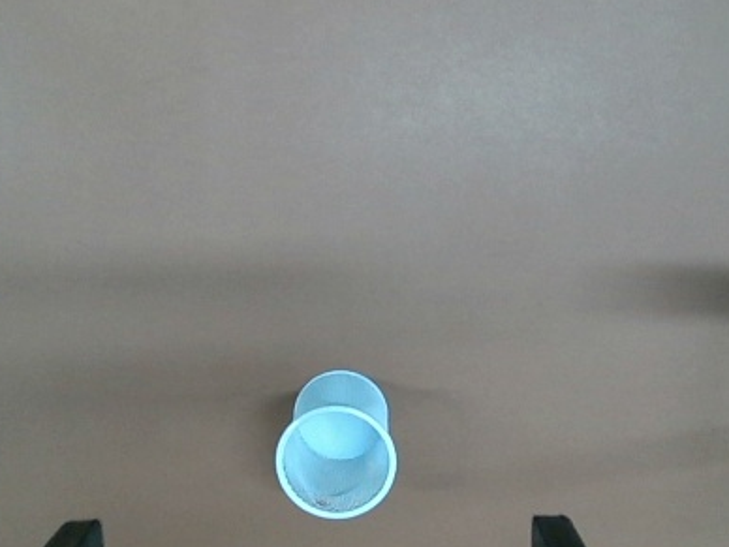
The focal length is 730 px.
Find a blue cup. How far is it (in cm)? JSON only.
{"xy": [337, 465], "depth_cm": 60.5}
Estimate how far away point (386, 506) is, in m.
0.65
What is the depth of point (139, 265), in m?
0.62
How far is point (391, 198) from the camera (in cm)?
61.2
